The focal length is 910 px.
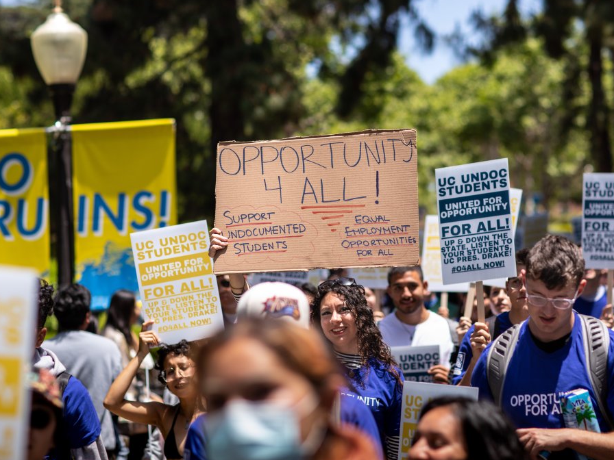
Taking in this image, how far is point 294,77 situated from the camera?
1487 cm

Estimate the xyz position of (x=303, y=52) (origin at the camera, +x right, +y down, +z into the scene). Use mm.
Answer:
(-73, -4205, 21467)

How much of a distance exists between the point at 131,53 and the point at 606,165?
10.7m

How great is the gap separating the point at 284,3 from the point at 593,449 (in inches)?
713

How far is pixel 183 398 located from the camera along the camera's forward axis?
197 inches

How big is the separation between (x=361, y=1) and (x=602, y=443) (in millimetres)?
11536

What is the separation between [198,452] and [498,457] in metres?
0.96

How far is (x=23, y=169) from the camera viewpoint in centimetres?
819

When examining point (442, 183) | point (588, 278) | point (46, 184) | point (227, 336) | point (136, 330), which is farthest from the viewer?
point (136, 330)

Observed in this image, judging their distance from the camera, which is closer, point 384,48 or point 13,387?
point 13,387

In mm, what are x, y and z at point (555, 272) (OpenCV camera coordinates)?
(1029, 177, 3746)

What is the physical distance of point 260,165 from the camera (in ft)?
16.5

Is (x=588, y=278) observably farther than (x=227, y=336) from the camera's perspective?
Yes

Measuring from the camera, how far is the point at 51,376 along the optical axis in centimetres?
322

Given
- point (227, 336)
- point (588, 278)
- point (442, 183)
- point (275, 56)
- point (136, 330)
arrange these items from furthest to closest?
point (275, 56) → point (136, 330) → point (588, 278) → point (442, 183) → point (227, 336)

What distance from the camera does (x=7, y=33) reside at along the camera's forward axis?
15155 mm

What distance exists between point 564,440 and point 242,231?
213 centimetres

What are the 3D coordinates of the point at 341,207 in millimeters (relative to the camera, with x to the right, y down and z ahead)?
(188, -121, 4939)

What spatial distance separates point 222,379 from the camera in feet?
6.86

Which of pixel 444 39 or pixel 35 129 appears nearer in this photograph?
pixel 35 129

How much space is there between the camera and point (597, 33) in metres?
13.2

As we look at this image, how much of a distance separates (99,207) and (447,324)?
3505 mm

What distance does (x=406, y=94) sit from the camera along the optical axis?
1742 inches
